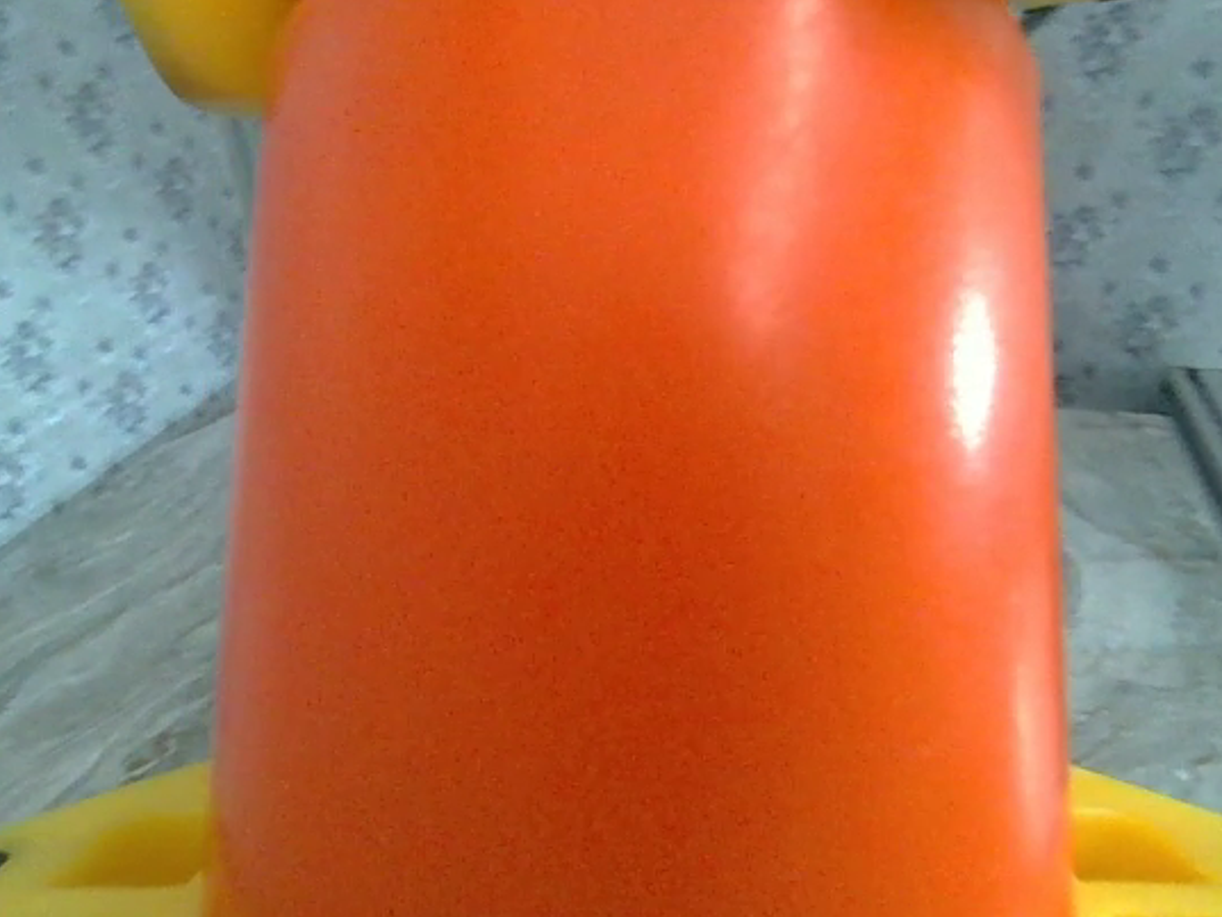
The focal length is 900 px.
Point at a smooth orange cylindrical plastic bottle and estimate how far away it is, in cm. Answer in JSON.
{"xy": [640, 649], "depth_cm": 4.5}
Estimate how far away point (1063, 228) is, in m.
0.627
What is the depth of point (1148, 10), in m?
0.549
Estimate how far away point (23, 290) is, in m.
0.582
